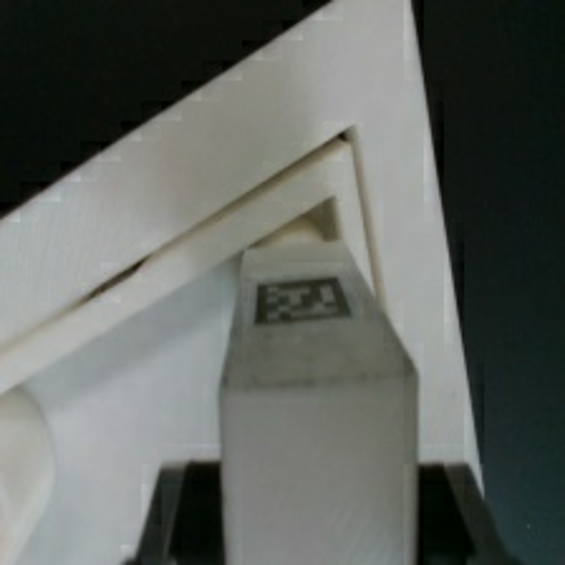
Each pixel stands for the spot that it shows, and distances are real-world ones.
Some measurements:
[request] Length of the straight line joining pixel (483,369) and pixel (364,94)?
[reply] 9 centimetres.
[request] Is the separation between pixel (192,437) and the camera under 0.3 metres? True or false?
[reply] True.
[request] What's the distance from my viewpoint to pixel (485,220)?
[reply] 15 centimetres.
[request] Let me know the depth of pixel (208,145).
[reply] 11 centimetres.
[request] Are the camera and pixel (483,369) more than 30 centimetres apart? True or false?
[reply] False.
